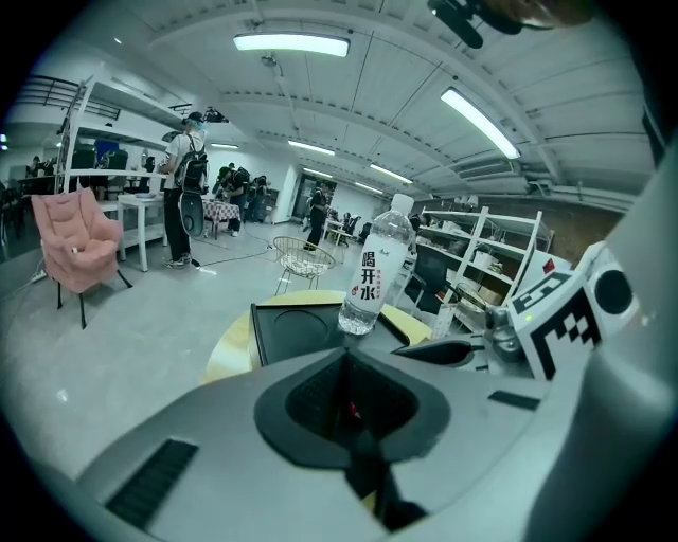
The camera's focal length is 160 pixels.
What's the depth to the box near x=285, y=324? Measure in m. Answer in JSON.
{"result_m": 0.22}
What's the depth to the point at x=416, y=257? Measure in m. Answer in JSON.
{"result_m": 1.82}
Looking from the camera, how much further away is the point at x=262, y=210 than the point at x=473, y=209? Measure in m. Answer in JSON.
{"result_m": 2.18}
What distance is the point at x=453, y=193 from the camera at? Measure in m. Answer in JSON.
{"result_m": 3.55}
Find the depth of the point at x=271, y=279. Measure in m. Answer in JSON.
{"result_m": 2.01}
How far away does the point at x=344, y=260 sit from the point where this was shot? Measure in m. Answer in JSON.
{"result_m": 3.74}
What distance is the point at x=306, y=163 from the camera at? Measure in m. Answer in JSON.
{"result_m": 4.64}
